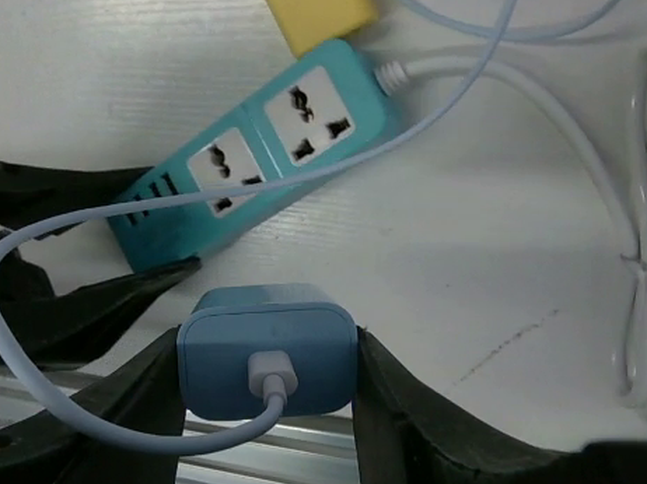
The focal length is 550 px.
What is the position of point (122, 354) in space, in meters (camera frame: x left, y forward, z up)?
(0.136, 0.361, -0.076)

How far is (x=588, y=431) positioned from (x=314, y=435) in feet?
0.51

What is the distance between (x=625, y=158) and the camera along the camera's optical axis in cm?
25.6

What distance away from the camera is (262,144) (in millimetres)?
258

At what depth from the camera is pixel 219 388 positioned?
0.417 feet

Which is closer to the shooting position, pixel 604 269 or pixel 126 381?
pixel 126 381

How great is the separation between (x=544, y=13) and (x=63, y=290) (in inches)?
12.51

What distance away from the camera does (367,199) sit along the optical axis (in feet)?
0.95

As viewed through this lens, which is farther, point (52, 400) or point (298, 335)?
point (298, 335)

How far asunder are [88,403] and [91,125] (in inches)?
10.40

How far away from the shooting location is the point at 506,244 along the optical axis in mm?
279

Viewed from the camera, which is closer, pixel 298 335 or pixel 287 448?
pixel 298 335

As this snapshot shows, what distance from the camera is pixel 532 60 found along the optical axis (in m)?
0.25

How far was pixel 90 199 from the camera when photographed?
281 millimetres

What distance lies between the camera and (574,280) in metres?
0.28

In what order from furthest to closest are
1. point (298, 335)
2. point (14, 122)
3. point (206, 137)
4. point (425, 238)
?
point (14, 122), point (425, 238), point (206, 137), point (298, 335)

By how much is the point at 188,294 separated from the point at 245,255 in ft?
0.16

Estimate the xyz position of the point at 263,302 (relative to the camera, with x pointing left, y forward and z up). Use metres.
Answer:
(0.014, 0.130, -0.014)

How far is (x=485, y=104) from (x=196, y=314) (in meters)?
0.19

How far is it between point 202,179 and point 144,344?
141 millimetres

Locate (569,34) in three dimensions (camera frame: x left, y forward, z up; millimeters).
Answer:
(-105, 247, 89)

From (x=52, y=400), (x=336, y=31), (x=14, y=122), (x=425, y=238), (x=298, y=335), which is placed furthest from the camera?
(x=14, y=122)

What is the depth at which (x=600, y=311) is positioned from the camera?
0.912 ft
